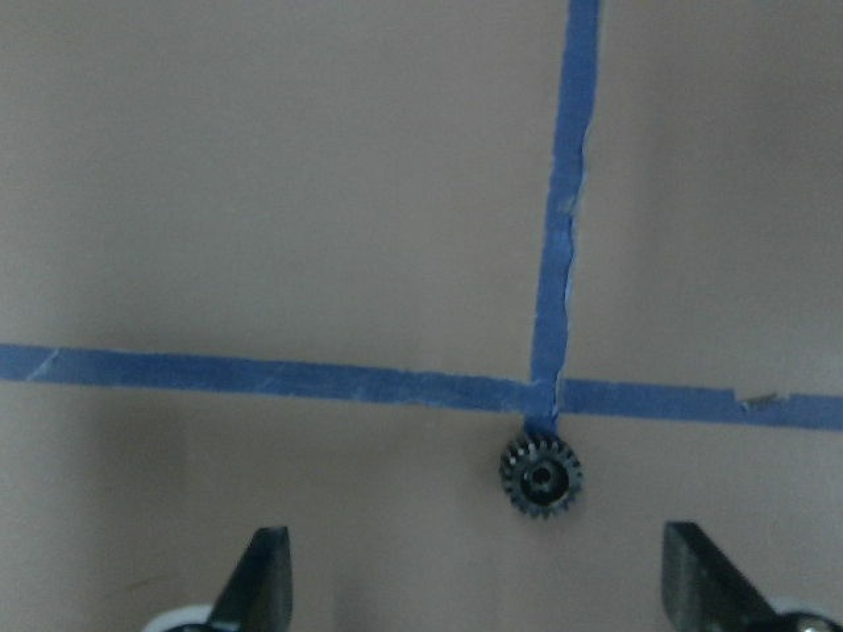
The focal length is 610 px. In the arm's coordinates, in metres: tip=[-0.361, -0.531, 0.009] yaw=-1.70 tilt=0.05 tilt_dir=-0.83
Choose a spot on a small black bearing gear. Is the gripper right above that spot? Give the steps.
Small black bearing gear: at (540, 468)
Where the gripper would land: (466, 511)
Gap right in the image ≈ 0.021 m
Gap up in the image ≈ 0.014 m
Image right, in the arm's axes = (cos(yaw), sin(yaw)) = (cos(-1.70), sin(-1.70)) = (-0.129, -0.992)
Image up, in the arm's axes = (-sin(yaw), cos(yaw)) = (0.992, -0.129)
Move = gap right × image right + gap up × image up = 0.021 × (-0.129, -0.992) + 0.014 × (0.992, -0.129) = (0.011, -0.023) m
Target = tip + move = (-0.361, -0.531) + (0.011, -0.023) = (-0.350, -0.554) m
Length of the move = √(0.011² + (-0.023)²) = 0.025 m
Lined up (within 0.02 m)? 0.025 ≥ 0.02, so no
